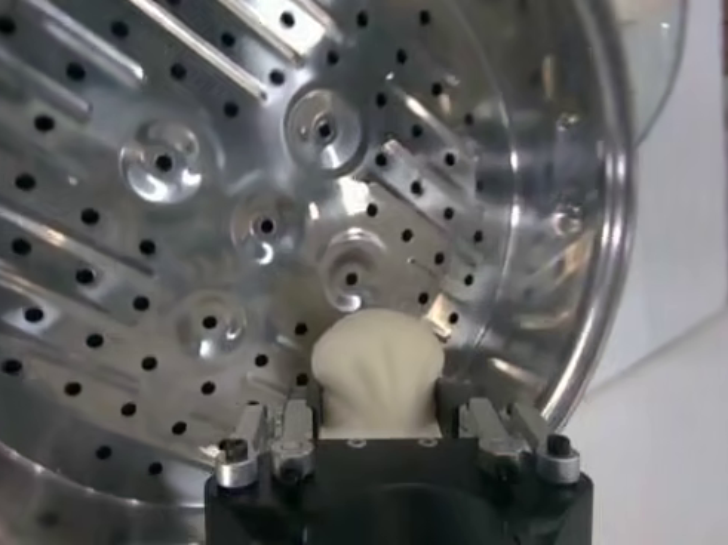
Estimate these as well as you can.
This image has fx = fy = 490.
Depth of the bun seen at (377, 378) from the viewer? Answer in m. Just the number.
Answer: 0.219
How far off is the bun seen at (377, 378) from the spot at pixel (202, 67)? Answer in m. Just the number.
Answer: 0.152
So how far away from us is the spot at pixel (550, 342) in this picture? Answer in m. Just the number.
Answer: 0.248
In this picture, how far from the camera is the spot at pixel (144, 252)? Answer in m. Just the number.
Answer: 0.207
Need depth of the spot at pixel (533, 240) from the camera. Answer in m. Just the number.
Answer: 0.261
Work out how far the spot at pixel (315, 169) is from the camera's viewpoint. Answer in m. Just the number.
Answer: 0.229
